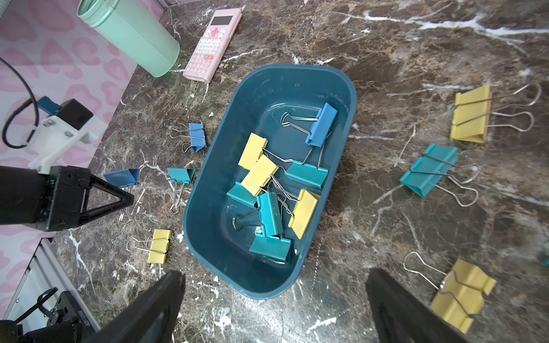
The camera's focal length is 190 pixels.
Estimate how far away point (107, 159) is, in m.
0.493
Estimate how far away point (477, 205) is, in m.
0.187
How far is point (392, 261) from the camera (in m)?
0.202
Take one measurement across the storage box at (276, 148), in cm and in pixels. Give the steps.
Physical size ≈ 24.5 cm
Edges: (227, 282), (308, 65)
Size in pixels = √((308 − 227)² + (282 − 65)²) = 232 px
